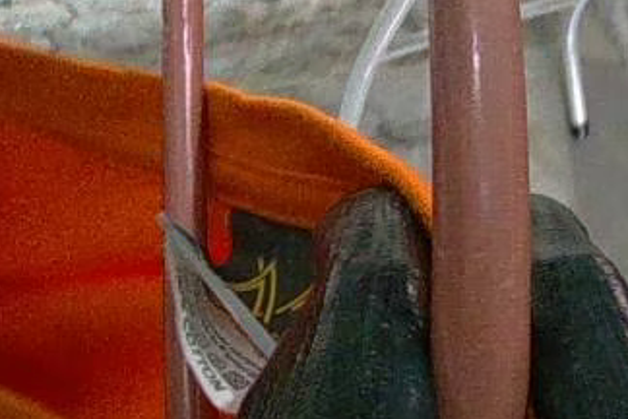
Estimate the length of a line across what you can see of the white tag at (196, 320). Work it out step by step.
Actual span ≈ 1.0 cm
Edge pixels: (176, 337), (233, 291)
Apparent span = sqrt((233 - 176)^2 + (337 - 291)^2) = 73 px
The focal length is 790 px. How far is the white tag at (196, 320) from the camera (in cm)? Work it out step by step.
Distance = focal length * actual span / apparent span = 790 * 1.0 / 73 = 10.8 cm
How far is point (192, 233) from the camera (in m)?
0.123
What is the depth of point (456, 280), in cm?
6.6
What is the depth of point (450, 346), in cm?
6.5
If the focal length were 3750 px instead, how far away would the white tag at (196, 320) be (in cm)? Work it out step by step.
Distance = focal length * actual span / apparent span = 3750 * 1.0 / 73 = 51.4 cm
